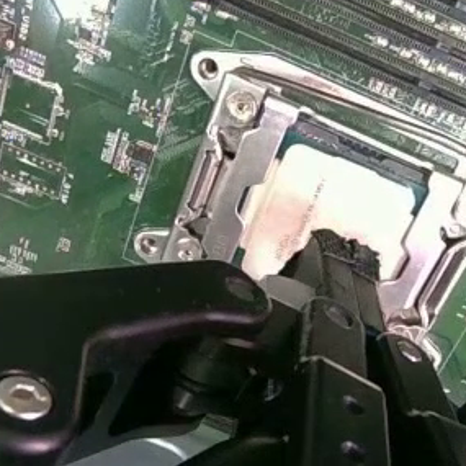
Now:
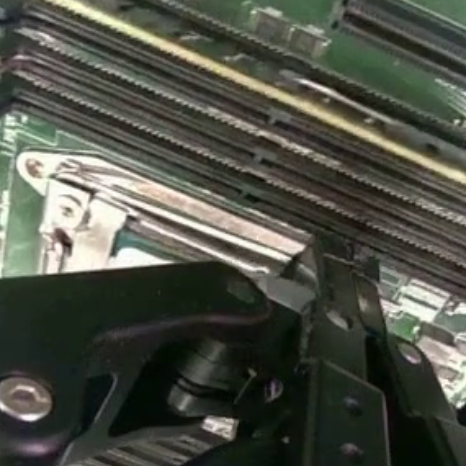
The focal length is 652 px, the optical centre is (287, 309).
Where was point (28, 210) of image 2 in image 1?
[188, 117]
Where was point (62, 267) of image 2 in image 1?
[220, 174]
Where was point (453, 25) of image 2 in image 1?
out of view
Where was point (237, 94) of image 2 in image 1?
out of view
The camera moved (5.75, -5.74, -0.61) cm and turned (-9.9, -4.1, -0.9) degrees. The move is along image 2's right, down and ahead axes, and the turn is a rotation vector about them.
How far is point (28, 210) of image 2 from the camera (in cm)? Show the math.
Match in image 1: (188, 117)
Lens distortion: small
Without the rotation = (188, 117) rotated by (9.9, 4.1, 0.9) degrees = (234, -12)
Parallax in y = -12 - 210 = -222 px
Pixels from centre = -12 - 309 = -321 px
Depth = (focal length * move down - pixels from centre * move ahead) / parallax = (652 * (-5.74) - (-321) * (-0.61)) / (-222) = (-3742.48 - 195.81) / (-222) = -3938.29 / (-222) = 17.7 cm
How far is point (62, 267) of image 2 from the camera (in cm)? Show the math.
Match in image 1: (220, 174)
Lens distortion: small
Without the rotation = (220, 174) rotated by (9.9, 4.1, 0.9) degrees = (268, 51)
Parallax in y = 51 - 267 = -216 px
Pixels from centre = 51 - 309 = -258 px
Depth = (focal length * move down - pixels from centre * move ahead) / parallax = (652 * (-5.74) - (-258) * (-0.61)) / (-216) = (-3742.48 - 157.38) / (-216) = -3899.86 / (-216) = 18.1 cm
